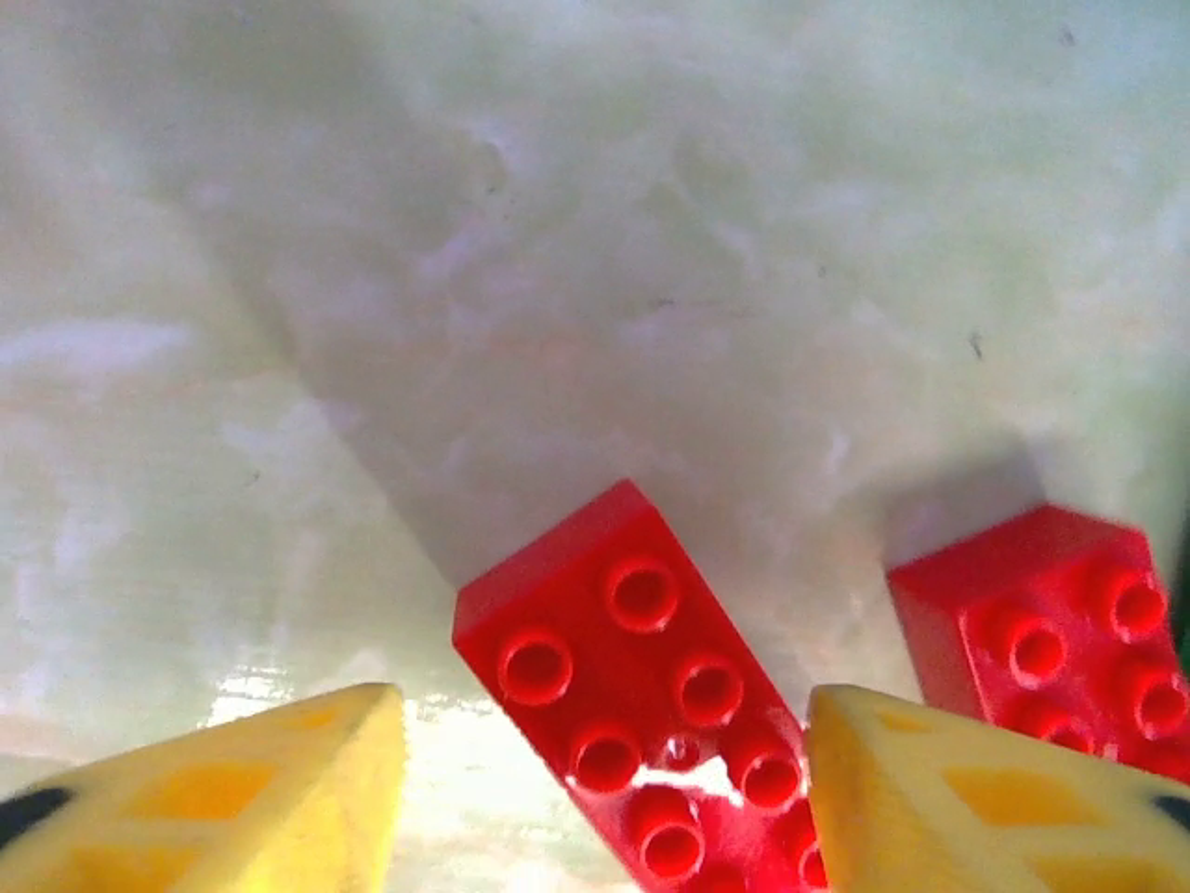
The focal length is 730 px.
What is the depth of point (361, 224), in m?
0.101
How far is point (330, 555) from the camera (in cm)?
10.8
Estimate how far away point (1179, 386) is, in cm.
12.3
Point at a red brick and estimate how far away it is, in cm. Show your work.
Location: (633, 672)
Opposite edges: (568, 791), (757, 662)
Apparent size = √((757 - 568)² + (791 - 662)²) = 229 px
Physical size ≈ 3.1 cm
Depth = focal length × physical size / apparent size = 730 × 3.1 / 229 = 9.9 cm
